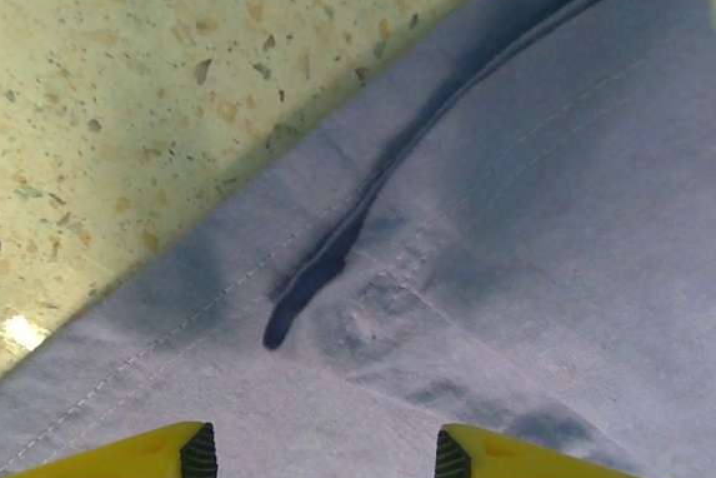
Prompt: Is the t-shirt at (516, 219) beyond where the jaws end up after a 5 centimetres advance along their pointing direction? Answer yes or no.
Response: No.

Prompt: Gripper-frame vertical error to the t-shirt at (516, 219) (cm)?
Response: Shift 3.3 centimetres up.

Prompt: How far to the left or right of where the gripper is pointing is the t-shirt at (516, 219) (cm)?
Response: Approximately 4.3 centimetres right.

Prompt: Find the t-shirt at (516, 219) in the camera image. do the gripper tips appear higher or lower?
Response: The gripper tips are lower in the camera image.

